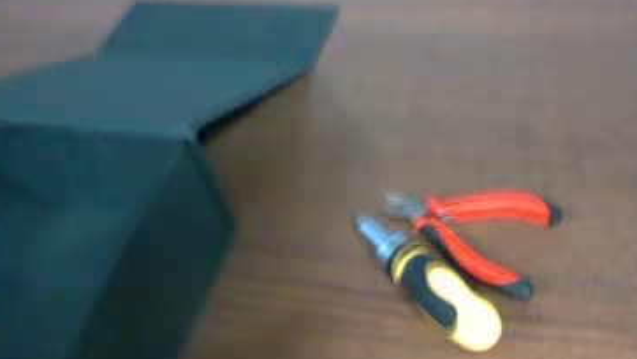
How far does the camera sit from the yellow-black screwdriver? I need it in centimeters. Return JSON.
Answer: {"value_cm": 29.3}
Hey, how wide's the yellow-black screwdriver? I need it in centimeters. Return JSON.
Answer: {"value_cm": 2.6}
